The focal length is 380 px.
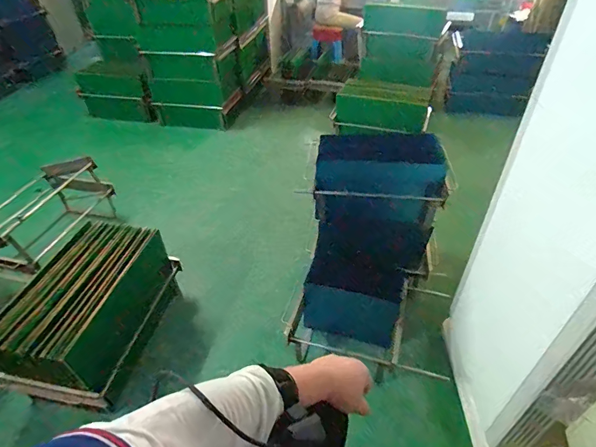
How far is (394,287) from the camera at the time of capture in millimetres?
1749

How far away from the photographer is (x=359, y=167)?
1.788 m

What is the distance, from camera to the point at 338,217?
181.0 centimetres

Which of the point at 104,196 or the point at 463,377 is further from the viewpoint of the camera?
the point at 104,196

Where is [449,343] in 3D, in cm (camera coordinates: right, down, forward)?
(68.9, 54.9, 172.7)

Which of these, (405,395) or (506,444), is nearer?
(506,444)

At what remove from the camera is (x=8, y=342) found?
51.14 inches

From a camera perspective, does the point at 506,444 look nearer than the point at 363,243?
Yes

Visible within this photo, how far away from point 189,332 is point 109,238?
574 millimetres

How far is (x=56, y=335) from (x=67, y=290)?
0.620ft

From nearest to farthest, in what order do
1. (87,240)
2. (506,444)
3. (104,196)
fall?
1. (506,444)
2. (87,240)
3. (104,196)

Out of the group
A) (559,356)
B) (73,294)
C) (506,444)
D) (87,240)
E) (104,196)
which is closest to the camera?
(559,356)

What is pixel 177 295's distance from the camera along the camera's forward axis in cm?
180.3

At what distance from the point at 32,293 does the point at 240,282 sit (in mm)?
890

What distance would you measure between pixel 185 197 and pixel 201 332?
1153 millimetres

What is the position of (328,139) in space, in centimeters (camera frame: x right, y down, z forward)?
(14.8, -40.4, 181.4)

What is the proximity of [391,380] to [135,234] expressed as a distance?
127.6cm

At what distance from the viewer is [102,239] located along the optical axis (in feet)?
5.521

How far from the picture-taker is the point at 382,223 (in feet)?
5.748

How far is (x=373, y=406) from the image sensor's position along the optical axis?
1.562 meters

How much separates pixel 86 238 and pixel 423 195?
5.055 ft

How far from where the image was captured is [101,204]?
236.5 centimetres

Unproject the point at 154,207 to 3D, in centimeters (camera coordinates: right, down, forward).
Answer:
(-96.4, -10.7, 255.0)
